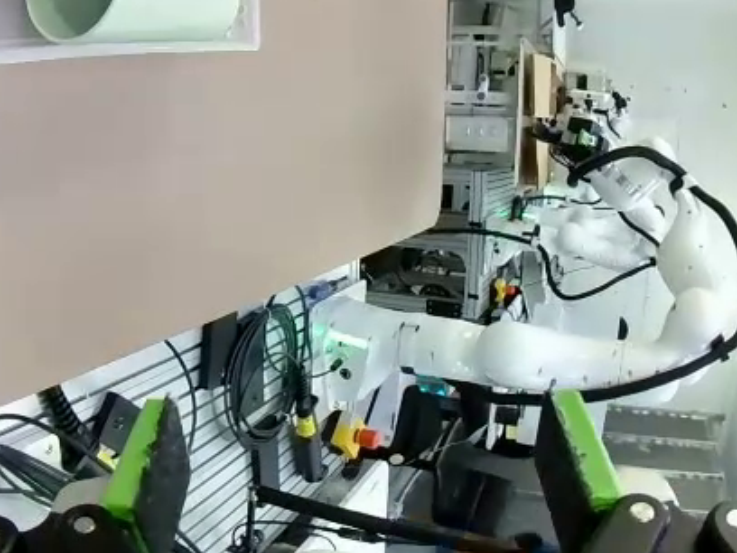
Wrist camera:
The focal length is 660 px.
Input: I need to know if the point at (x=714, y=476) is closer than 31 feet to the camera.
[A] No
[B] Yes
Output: [B] Yes
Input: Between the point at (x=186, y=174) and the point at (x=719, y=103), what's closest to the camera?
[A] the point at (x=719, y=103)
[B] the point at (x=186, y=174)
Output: [B] the point at (x=186, y=174)
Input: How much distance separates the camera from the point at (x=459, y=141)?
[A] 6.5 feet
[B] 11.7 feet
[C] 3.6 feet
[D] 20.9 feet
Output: [B] 11.7 feet
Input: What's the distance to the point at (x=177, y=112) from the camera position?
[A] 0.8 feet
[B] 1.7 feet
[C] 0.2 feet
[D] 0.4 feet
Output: [B] 1.7 feet
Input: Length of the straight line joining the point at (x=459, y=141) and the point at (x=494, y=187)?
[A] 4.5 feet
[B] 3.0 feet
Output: [B] 3.0 feet
